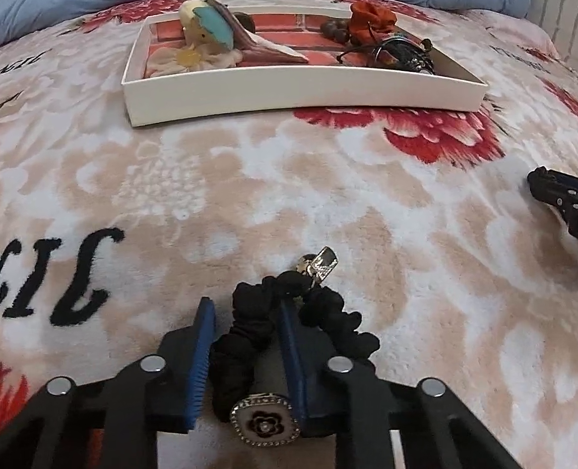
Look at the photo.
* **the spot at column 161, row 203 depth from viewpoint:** 6.1 in
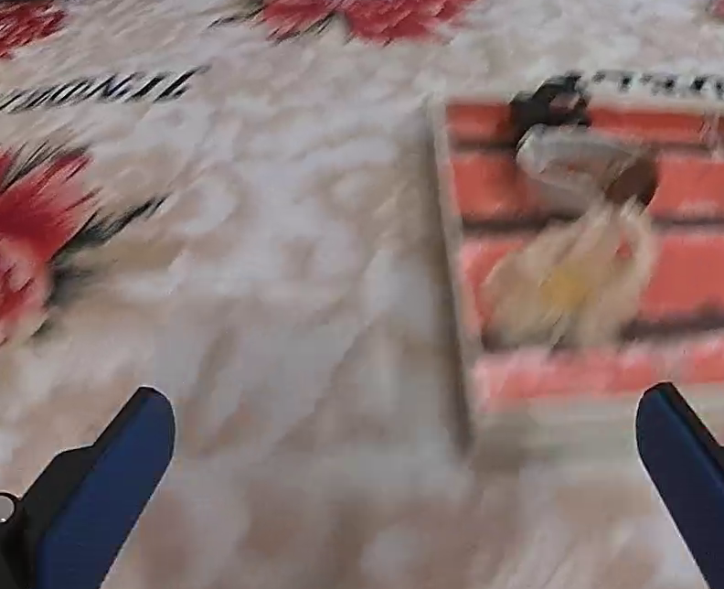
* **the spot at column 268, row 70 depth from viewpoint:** 17.8 in
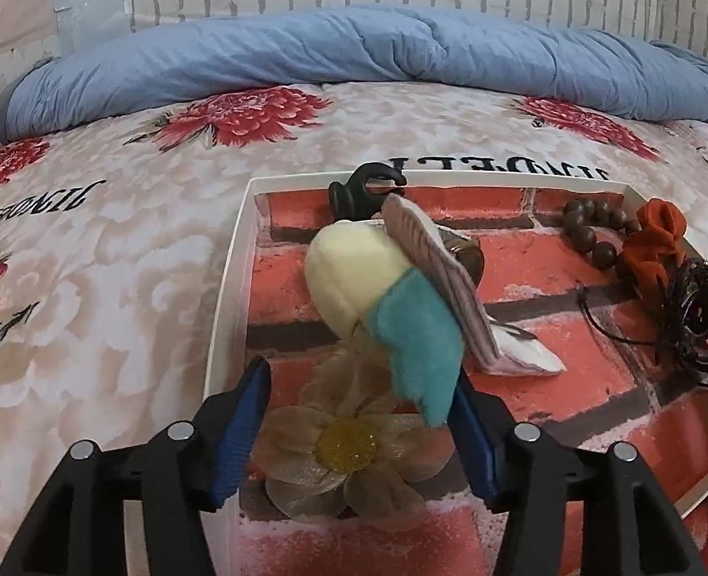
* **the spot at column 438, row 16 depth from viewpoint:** 21.5 in
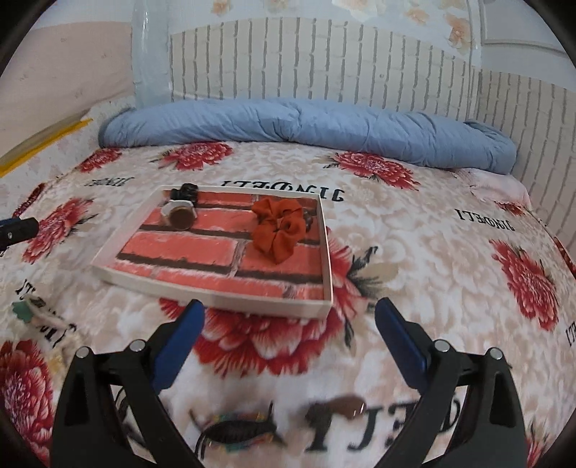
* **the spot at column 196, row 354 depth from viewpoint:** 7.7 in
